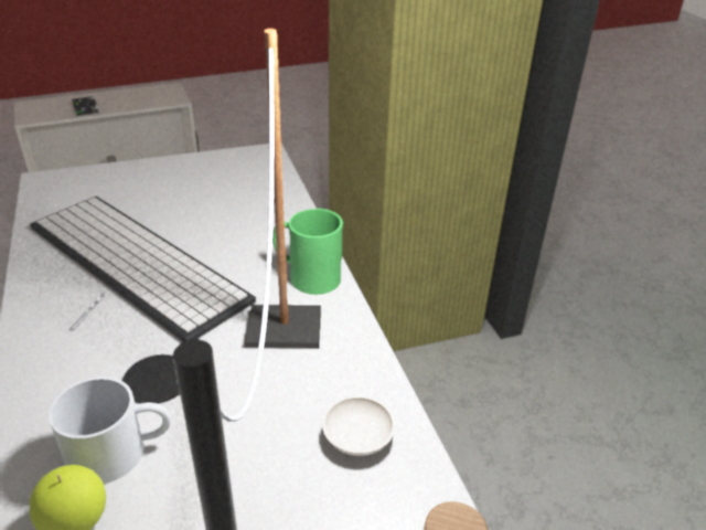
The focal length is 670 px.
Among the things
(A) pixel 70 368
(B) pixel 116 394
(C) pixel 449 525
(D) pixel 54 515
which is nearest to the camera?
(C) pixel 449 525

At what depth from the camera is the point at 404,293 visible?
81.43 inches

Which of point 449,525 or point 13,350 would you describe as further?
point 13,350

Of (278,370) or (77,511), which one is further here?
(278,370)

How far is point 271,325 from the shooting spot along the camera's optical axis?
95.0cm

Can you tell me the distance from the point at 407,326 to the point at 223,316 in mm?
1253

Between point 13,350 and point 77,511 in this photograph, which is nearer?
point 77,511

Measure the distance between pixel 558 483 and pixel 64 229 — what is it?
141.3 cm

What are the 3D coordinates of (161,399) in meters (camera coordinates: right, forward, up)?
(-0.244, 0.848, -0.171)

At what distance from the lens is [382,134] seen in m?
1.76

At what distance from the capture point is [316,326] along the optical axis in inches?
37.42

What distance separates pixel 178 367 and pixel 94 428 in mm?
525

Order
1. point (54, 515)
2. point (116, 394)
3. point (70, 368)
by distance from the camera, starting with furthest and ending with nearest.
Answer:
point (70, 368)
point (116, 394)
point (54, 515)

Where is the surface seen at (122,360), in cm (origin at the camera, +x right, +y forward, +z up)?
(-31.3, 90.7, -13.0)

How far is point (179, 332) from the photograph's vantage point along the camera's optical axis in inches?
36.79

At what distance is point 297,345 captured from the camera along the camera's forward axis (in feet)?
3.04

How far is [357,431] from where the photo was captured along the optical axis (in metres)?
0.81

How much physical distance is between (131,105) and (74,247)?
1260 mm

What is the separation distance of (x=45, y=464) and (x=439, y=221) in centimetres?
137.2

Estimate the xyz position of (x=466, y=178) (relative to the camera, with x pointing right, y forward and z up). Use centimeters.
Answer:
(32.0, 188.5, 24.5)

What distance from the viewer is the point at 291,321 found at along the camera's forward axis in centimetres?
95.7

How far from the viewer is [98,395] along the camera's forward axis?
0.79m

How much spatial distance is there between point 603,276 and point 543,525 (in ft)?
3.84
